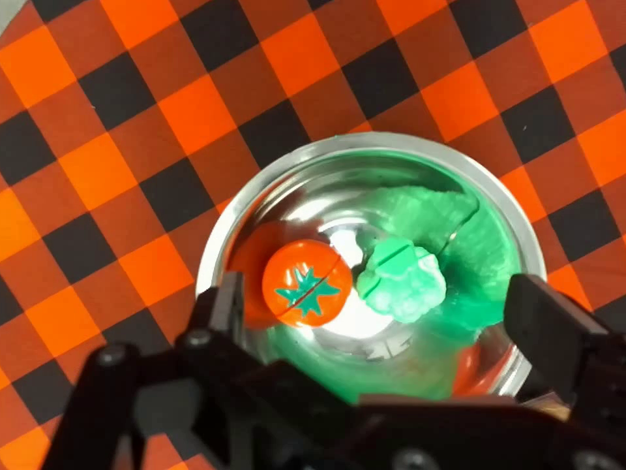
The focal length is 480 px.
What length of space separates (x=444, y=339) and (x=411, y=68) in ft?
0.619

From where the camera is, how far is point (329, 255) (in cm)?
31.9

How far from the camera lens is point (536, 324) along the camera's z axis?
5.79 inches

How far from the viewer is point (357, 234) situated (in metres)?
0.341

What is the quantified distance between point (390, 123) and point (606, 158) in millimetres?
157

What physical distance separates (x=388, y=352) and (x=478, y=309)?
0.240 feet

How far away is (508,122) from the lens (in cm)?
35.0

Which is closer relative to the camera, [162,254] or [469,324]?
[469,324]

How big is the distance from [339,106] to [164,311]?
0.200 metres

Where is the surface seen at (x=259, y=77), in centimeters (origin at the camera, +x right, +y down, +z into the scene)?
(-3.8, -11.0, 33.4)

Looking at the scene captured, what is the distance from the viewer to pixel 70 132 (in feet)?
1.089

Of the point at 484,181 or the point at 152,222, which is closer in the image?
the point at 484,181

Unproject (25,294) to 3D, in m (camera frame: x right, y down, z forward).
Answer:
(-0.218, 0.045, 0.350)

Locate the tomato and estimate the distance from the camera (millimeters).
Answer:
(308,283), 317 millimeters

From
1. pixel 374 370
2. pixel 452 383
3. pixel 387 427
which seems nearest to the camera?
pixel 387 427

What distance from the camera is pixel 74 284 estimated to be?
0.350 meters

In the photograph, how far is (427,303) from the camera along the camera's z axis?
12.54 inches

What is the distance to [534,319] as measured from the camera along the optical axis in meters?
0.149
